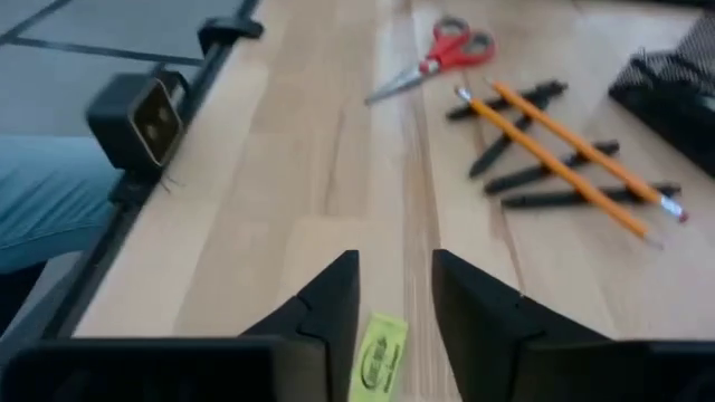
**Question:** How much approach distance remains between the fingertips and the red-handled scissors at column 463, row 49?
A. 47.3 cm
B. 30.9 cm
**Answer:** B. 30.9 cm

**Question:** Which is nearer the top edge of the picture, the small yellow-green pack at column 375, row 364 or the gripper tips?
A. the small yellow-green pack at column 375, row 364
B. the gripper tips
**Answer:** B. the gripper tips

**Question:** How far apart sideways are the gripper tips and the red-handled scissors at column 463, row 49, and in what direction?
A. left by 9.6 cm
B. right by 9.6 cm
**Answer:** B. right by 9.6 cm

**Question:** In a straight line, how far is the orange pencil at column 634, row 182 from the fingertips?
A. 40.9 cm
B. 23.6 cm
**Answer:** B. 23.6 cm

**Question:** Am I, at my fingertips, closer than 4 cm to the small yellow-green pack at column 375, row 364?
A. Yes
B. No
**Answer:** B. No

